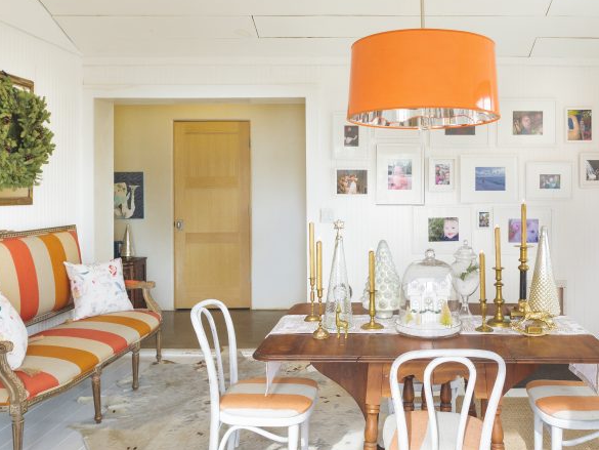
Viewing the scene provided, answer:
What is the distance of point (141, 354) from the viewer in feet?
15.7

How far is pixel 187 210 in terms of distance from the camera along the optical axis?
630cm

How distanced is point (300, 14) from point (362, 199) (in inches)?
56.9

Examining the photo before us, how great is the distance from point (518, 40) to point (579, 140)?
923mm

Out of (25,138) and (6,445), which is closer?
(6,445)

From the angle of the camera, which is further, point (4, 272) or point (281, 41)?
point (281, 41)

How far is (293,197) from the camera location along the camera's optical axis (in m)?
6.13

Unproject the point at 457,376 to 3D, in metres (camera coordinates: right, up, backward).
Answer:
(0.59, -0.56, -2.07)

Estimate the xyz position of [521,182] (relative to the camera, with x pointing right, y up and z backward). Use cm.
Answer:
(174, 33, -424)

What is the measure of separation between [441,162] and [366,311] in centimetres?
190

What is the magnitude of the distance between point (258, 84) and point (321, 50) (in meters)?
0.57

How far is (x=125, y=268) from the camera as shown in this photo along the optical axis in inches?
220

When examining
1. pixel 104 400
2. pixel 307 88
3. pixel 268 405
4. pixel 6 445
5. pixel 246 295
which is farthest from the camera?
pixel 246 295

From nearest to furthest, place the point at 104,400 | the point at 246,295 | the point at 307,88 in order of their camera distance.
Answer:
the point at 104,400, the point at 307,88, the point at 246,295

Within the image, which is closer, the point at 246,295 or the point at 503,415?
the point at 503,415

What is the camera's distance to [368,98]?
75.0 inches

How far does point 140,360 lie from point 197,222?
2001 millimetres

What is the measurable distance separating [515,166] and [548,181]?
282 mm

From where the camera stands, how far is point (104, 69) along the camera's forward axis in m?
4.66

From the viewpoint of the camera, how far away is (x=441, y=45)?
182 centimetres

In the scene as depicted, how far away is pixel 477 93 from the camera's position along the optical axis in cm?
184

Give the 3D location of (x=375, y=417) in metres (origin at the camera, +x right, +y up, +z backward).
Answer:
(0.29, -0.71, -2.10)

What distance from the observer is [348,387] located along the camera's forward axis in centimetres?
220
